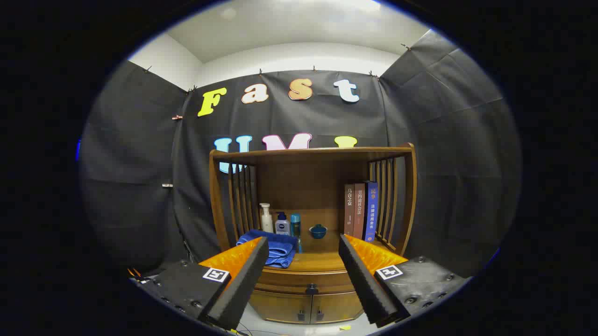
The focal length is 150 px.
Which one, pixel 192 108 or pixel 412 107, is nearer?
pixel 412 107

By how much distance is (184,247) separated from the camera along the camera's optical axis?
0.912 metres

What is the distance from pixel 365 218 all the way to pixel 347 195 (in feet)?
0.411

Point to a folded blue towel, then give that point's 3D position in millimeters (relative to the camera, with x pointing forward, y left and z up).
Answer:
(275,247), at (415, 82, -256)

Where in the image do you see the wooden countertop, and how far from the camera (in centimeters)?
(322, 261), 40.3 centimeters

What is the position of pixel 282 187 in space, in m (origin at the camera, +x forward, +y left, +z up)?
(0.699, 0.091, -0.071)

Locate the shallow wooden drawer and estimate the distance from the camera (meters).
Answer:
(303, 278), 0.336 meters

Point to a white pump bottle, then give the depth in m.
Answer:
(266, 218), 0.571 m

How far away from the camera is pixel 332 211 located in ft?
2.230

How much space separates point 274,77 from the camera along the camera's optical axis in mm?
1120

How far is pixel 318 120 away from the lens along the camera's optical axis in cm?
105.0

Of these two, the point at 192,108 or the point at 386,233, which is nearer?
the point at 386,233

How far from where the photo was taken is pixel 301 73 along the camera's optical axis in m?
1.133

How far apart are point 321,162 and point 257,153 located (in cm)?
36.7

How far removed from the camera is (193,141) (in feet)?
3.290

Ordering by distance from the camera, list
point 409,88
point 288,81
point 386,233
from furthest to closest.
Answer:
point 288,81
point 409,88
point 386,233

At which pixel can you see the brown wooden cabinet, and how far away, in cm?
[312, 219], 68.7 cm

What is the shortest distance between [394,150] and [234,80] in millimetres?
1523

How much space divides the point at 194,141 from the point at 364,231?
1351mm

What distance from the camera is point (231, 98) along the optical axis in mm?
1074

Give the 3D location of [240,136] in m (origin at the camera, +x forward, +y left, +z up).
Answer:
(1.044, 0.463, 0.324)

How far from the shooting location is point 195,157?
990 millimetres
